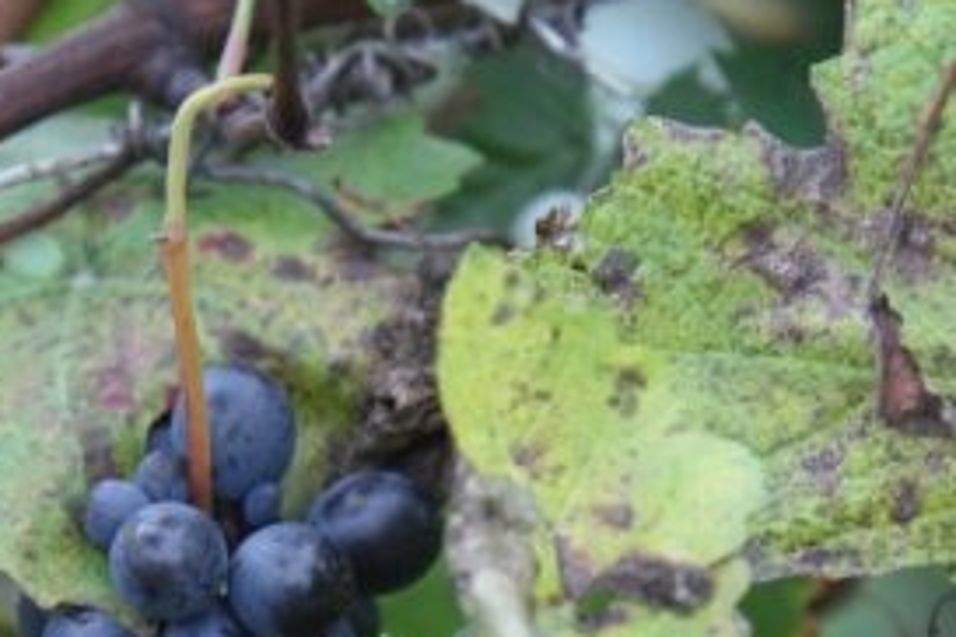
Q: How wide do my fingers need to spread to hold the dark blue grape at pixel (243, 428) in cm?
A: Roughly 1.4 cm
